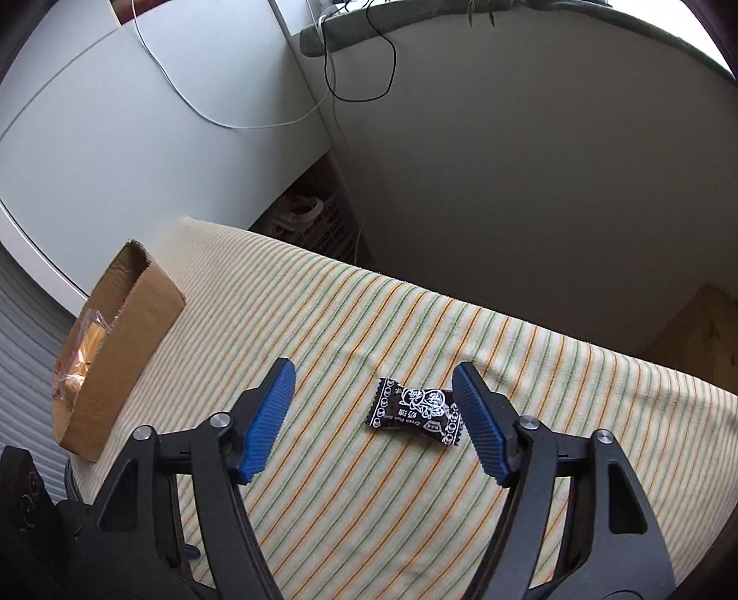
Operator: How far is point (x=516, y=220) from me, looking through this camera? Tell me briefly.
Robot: 51.7 cm, roughly.
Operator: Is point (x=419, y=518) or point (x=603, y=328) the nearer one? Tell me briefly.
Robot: Point (x=419, y=518).
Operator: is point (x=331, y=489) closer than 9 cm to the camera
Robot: No.
